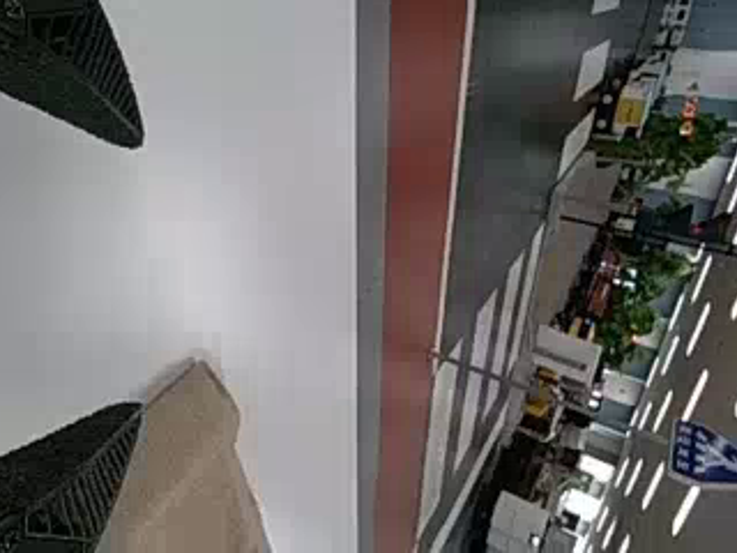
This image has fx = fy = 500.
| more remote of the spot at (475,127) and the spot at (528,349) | The spot at (528,349). |
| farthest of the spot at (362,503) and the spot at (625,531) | The spot at (625,531). |
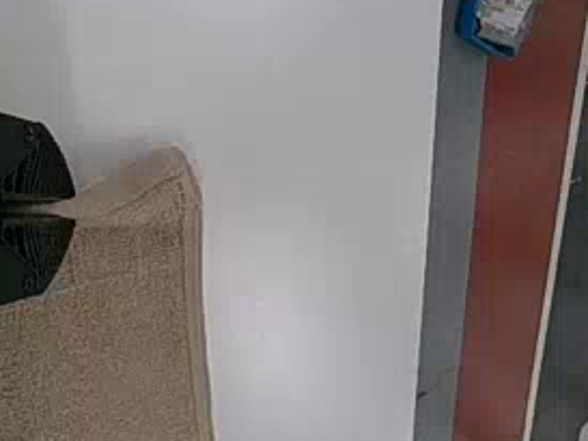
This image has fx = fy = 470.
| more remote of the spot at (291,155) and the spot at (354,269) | The spot at (354,269). |
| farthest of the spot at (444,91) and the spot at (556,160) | The spot at (556,160). |
